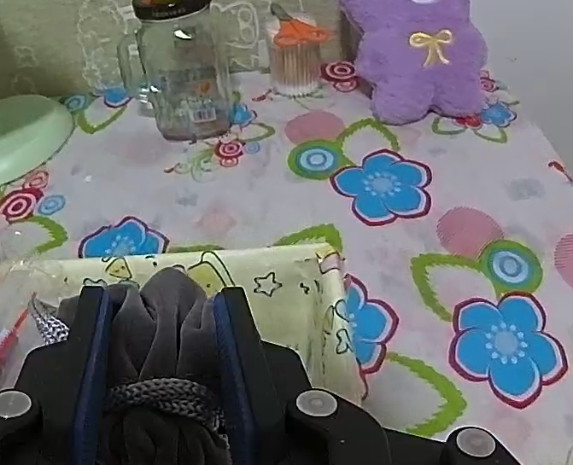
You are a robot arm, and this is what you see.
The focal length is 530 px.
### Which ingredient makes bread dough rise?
Yeast

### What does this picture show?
It shows a gripper holding a dark grey cloth item with a braided cord above a flowery tablecloth, with a glass jar and a purple plush toy in the background.

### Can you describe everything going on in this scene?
A black gripper holds a dark grey fabric item with a braided cord over a pale yellow patterned box or tray. The table is covered with a white cloth printed with blue flowers, green leaves and pink circles. Toward the back are a glass mug-style jar with a dark lid, a clear container of thin sticks with something orange on top, a fluffy purple plush toy with a yellow bow, and part of a light green round object.

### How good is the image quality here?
The scene is evenly lit and fairly clear, though a little soft and grainy.

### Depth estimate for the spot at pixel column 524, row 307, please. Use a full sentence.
Looking through the camera, the spot at pixel column 524, row 307 is about 333 millimetres away.

